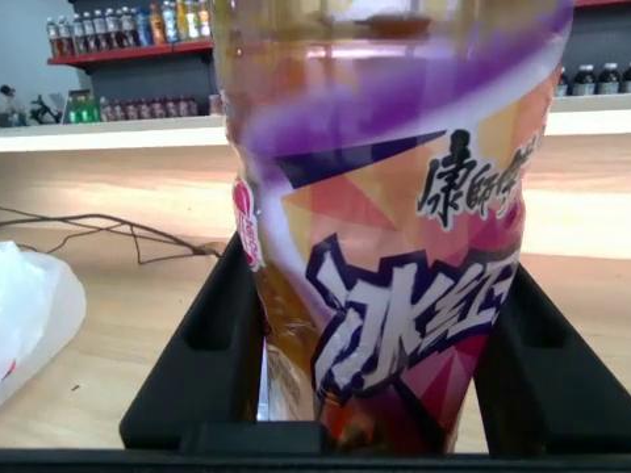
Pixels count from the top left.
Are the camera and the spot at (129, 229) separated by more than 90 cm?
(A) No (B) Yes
A
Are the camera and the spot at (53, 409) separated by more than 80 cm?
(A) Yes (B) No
B
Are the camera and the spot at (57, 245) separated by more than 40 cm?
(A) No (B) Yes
B
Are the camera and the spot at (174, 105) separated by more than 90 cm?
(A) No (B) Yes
B
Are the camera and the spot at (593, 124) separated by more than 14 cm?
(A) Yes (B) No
A
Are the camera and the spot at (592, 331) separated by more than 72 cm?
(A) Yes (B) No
B
